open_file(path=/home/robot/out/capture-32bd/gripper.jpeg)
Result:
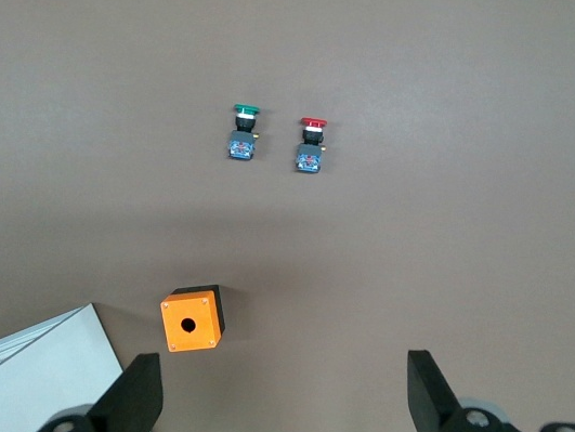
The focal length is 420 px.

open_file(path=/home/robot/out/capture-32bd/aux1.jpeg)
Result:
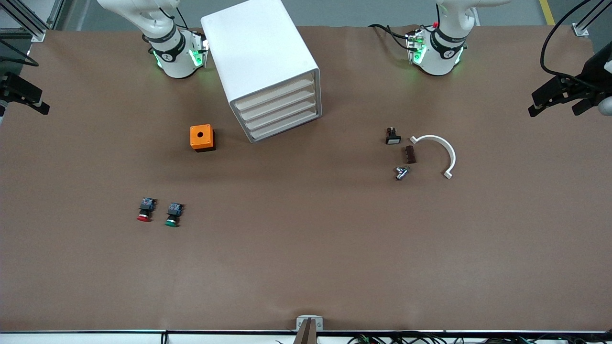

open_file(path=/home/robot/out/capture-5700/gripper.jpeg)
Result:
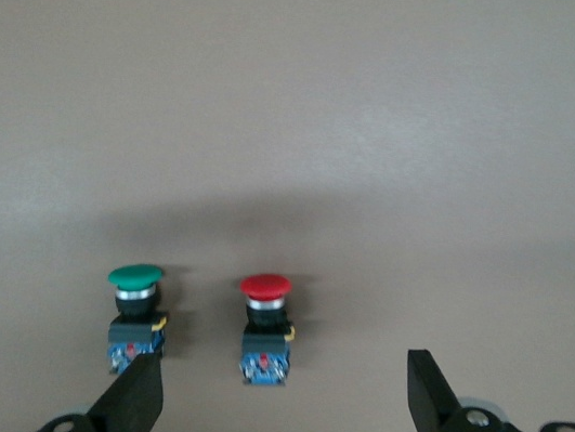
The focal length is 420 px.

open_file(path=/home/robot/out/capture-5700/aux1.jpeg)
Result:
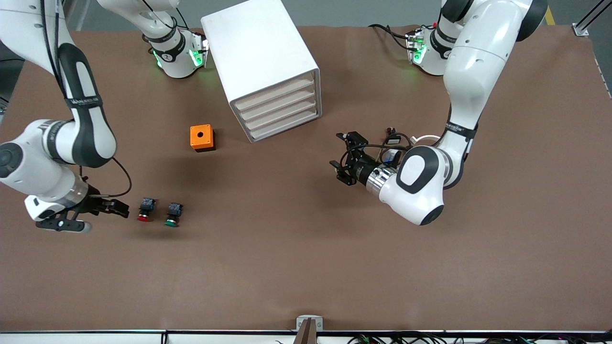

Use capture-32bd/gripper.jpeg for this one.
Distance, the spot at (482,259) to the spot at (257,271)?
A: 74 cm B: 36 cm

B

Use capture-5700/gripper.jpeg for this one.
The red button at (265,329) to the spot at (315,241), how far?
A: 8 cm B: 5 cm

A

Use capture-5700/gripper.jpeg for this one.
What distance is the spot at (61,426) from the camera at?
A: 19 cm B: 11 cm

B

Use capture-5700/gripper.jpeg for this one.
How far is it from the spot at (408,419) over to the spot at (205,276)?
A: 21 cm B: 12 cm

A

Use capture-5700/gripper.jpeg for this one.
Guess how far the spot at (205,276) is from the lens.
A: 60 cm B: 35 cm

B

